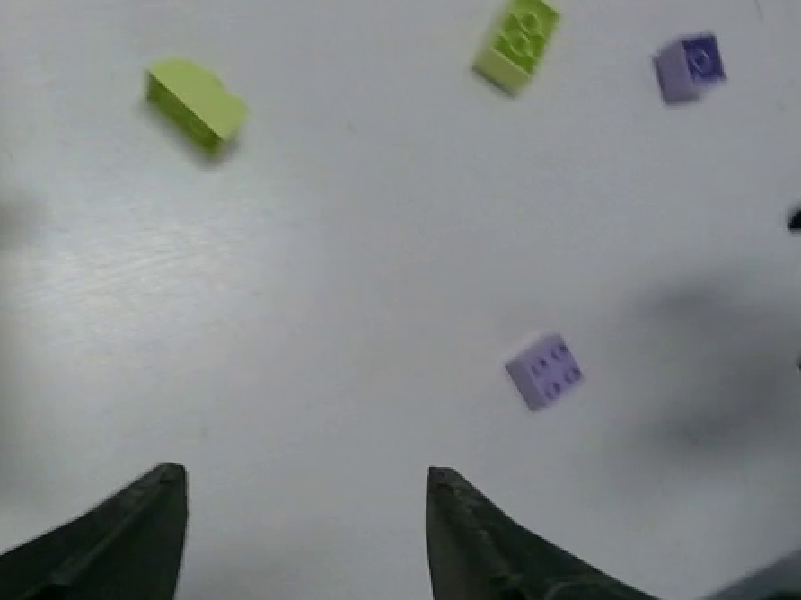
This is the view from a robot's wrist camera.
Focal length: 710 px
Would a sideways shift to the camera's left take the gripper toward or away from the lavender brick near column 545, row 372? Away from
Suppose I mirror this picture across its vertical axis. Would the lavender brick near column 545, row 372 then appear on the right or left? Left
